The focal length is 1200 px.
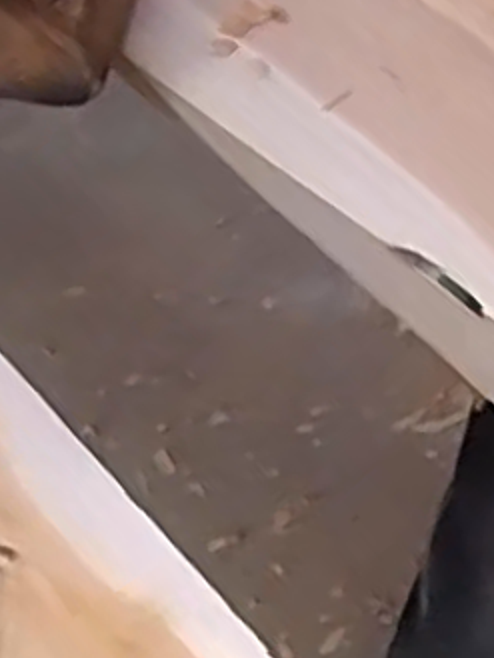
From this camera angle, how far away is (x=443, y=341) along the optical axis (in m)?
0.317

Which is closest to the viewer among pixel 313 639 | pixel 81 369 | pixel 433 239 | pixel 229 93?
pixel 433 239

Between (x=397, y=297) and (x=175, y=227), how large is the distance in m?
0.788

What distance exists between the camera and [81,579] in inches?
10.79

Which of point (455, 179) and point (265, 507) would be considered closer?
point (455, 179)

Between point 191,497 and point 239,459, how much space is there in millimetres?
46

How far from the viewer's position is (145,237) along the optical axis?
3.600 ft

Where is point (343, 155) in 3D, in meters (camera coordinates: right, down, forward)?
(0.027, -0.048, 0.330)

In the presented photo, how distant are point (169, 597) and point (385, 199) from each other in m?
0.116

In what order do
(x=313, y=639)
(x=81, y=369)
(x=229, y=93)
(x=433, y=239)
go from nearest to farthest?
(x=433, y=239)
(x=229, y=93)
(x=313, y=639)
(x=81, y=369)

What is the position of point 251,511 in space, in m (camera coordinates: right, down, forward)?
(0.004, 0.134, 0.934)

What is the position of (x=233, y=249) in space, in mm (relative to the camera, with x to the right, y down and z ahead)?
(-12, -72, 1077)

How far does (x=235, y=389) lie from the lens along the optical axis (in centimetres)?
99.0

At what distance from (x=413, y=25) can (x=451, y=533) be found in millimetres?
201

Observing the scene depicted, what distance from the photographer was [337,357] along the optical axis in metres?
0.988

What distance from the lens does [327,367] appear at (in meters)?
0.986

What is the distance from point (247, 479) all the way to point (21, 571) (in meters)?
0.674

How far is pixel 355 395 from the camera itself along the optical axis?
966 mm

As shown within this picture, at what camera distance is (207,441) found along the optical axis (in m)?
0.969

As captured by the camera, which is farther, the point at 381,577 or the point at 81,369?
the point at 81,369

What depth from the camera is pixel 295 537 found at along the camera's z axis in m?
0.919

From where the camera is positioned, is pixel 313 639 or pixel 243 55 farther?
pixel 313 639

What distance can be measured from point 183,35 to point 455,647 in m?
0.233
